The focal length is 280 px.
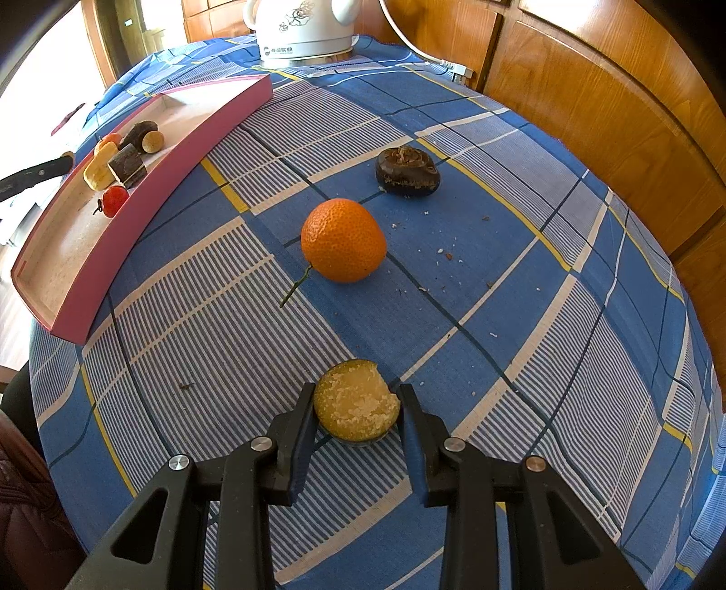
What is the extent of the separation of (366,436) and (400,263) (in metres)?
0.097

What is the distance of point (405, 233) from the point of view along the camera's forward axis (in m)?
0.163

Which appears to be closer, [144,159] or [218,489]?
[218,489]

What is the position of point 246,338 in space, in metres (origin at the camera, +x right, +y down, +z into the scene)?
(-0.055, 0.011, 0.130)

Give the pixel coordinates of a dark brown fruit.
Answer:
(407, 171)

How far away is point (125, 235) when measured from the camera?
5.18 inches

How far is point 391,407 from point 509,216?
6.55 inches

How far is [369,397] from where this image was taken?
0.336 feet

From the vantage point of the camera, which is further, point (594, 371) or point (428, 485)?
point (594, 371)

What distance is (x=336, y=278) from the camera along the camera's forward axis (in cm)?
13.0

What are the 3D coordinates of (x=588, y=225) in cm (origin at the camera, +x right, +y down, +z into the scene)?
(21.6, -8.6, 18.4)

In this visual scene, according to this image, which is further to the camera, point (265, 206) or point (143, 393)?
point (265, 206)

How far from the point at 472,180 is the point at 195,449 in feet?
0.830

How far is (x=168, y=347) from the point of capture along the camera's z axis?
0.124 m

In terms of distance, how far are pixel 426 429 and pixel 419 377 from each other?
0.046 m

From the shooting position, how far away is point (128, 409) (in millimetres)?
108

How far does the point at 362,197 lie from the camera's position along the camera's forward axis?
6.76 inches

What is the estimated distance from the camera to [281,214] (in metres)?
0.161
